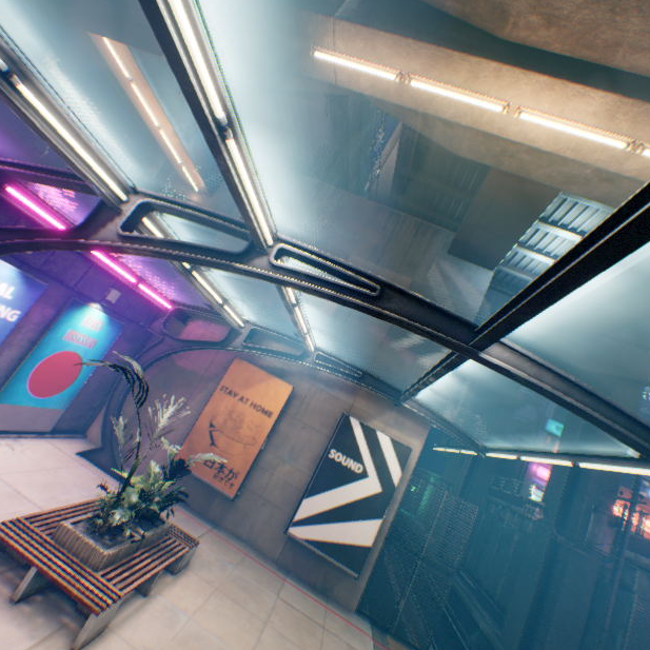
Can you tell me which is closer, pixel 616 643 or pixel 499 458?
pixel 616 643

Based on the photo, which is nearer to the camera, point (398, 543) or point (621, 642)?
point (398, 543)

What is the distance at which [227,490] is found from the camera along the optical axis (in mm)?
11786

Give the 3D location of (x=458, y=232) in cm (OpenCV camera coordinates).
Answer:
(537, -372, 1349)

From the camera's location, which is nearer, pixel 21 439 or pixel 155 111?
pixel 21 439

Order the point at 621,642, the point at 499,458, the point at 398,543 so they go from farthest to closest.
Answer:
the point at 499,458
the point at 621,642
the point at 398,543

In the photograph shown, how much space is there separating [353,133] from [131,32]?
841 cm

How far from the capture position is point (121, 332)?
12767mm

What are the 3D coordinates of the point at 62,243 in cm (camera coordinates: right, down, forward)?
(-457, -141, 589)

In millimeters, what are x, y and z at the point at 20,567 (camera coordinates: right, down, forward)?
(-5606, 4463, 6249)

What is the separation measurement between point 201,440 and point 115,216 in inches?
350

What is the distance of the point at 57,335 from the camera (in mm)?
10419

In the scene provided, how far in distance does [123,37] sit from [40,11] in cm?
406

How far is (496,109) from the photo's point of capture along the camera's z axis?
23.7 feet

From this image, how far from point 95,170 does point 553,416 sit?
135 feet

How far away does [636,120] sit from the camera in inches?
249

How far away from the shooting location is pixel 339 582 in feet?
37.5

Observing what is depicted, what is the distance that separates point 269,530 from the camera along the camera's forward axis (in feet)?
39.6

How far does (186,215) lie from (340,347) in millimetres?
9110

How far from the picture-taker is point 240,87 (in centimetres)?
1231

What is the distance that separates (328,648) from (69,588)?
21.6 ft

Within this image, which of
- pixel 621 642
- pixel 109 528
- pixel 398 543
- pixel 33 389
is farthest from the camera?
pixel 621 642

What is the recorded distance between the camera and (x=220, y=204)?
2124 cm
